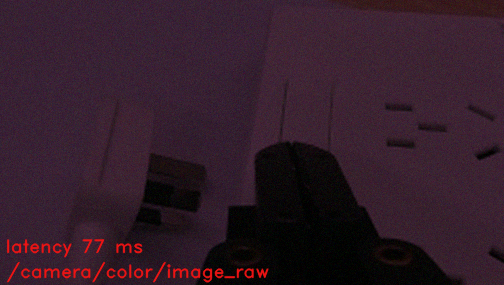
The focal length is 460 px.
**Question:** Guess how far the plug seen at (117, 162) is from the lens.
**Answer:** 11.6 centimeters

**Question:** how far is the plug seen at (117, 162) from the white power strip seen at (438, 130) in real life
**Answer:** 8.8 centimeters

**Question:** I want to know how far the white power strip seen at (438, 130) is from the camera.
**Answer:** 12.8 centimeters

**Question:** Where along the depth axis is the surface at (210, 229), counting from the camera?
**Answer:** 14.1 centimeters

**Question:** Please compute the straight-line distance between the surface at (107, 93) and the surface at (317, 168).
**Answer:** 11.2 centimeters

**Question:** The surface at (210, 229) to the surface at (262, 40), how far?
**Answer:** 8.4 centimeters

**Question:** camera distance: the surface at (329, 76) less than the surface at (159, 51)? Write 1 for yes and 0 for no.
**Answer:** 1

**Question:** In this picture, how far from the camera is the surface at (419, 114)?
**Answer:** 13.1 centimeters

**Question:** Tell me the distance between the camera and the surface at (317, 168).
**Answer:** 8.9 centimeters

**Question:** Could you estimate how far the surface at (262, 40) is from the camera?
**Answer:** 18.7 centimeters

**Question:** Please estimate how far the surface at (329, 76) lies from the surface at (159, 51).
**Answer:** 7.8 centimeters

